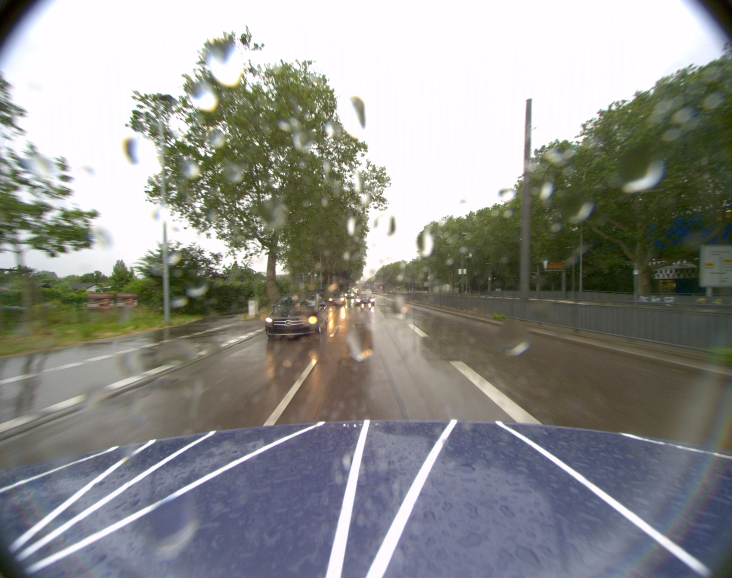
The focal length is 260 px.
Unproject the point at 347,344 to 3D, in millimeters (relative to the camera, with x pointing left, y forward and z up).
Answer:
(631, 7986, -1632)

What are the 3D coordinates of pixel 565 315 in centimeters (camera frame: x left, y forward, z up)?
(-591, 766, -69)

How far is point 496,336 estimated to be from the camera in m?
10.9

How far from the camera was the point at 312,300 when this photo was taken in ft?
35.1

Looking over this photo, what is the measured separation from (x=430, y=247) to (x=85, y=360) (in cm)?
6888

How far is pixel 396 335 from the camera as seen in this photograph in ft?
29.7

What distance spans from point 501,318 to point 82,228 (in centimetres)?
1503

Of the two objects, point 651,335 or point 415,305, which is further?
point 415,305

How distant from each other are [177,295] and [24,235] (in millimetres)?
8816

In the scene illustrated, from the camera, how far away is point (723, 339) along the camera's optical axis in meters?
4.37

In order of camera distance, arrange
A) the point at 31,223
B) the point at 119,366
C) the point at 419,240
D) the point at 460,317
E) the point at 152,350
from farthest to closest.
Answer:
the point at 419,240 → the point at 460,317 → the point at 31,223 → the point at 152,350 → the point at 119,366

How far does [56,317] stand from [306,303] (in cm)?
1002

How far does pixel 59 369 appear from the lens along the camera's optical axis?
217 inches

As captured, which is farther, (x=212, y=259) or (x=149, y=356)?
(x=212, y=259)

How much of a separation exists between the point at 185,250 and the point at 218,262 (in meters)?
4.46

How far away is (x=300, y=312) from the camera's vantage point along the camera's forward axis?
870 cm

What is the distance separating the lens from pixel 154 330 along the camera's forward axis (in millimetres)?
10418

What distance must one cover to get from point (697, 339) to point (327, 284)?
1806 inches

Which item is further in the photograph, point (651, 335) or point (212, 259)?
point (212, 259)

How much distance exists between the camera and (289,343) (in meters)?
8.00

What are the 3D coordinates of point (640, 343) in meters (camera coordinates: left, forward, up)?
(-5.98, 5.63, -1.12)

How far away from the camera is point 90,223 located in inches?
307

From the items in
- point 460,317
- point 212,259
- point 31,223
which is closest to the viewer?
point 31,223
